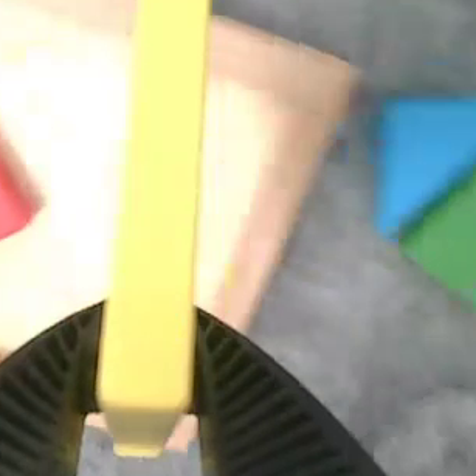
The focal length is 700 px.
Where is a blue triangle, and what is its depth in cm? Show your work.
Position in the image: (434, 140)
Endpoints: (399, 100), (463, 175)
Size in pixels = √((463 − 399)² + (175 − 100)²) = 99 px
Physical size ≈ 2.6 cm
Distance from the camera = focal length × physical size / size in pixels = 700 × 2.6 / 99 = 18.4 cm
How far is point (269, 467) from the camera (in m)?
0.089
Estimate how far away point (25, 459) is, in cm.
8.8
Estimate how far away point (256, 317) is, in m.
0.203
